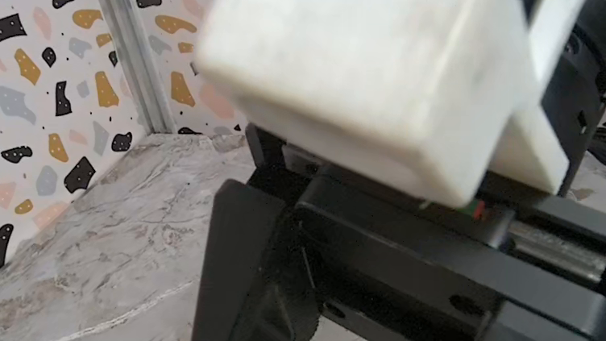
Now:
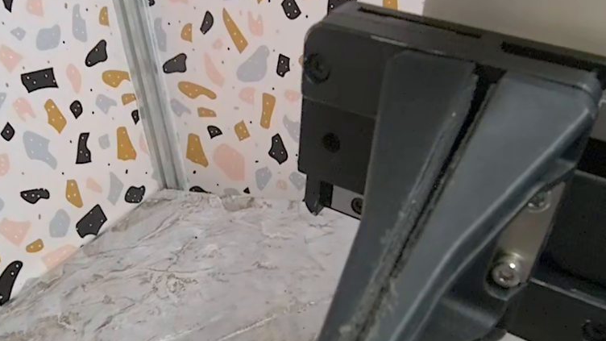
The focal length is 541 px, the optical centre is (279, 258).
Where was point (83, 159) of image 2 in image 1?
[63, 110]
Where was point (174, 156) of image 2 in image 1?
[159, 98]
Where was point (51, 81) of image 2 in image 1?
[19, 29]
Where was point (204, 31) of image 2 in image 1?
out of view
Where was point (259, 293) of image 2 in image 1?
hidden
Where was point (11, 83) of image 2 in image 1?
out of view
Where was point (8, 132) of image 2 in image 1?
out of view
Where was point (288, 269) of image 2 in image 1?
hidden
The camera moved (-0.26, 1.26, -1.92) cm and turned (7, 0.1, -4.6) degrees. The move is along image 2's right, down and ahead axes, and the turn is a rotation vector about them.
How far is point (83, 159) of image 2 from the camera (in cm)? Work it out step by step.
In image 1: (63, 110)
Lens distortion: small, but non-square pixels can throw off triangulation
Depth ≈ 76.3 cm
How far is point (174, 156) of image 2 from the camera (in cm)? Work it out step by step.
In image 1: (159, 98)
Lens distortion: small, but non-square pixels can throw off triangulation
Depth ≈ 89.6 cm
